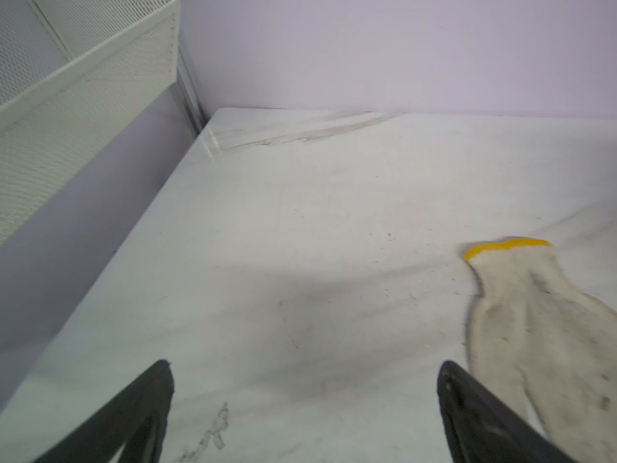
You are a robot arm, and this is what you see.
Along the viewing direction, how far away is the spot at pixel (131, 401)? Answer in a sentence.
In this image, the depth of the spot at pixel (131, 401) is roughly 7.5 centimetres.
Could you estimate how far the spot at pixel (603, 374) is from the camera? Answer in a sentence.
The camera is separated from the spot at pixel (603, 374) by 18.4 centimetres.
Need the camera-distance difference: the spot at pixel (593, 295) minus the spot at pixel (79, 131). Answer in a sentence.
The spot at pixel (593, 295) is farther from the camera than the spot at pixel (79, 131) by 6.8 centimetres.
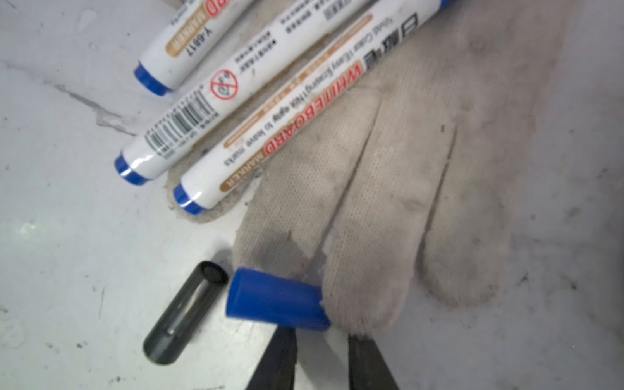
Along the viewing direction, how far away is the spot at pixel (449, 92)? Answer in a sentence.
In this image, the depth of the spot at pixel (449, 92) is roughly 8.5 centimetres.
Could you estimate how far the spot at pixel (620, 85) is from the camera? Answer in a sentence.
The camera is separated from the spot at pixel (620, 85) by 8.4 centimetres.
